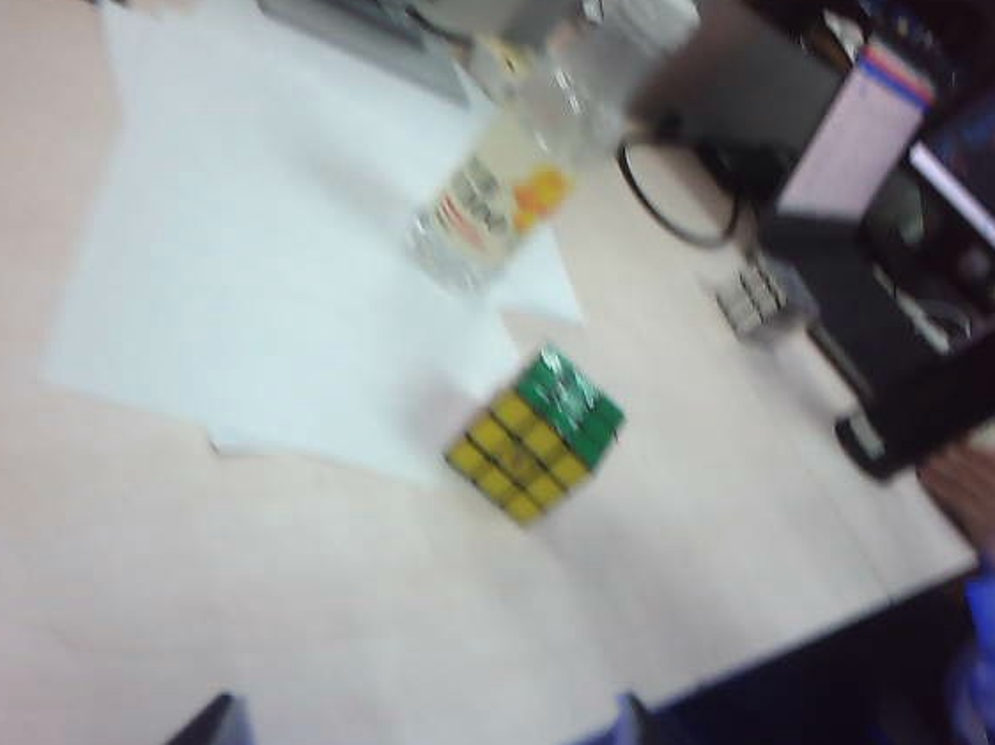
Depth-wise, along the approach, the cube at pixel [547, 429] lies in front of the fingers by 24.9 cm.
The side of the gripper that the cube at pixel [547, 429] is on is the right.
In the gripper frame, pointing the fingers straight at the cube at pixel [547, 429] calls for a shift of 2.6 cm right and 11.7 cm down.
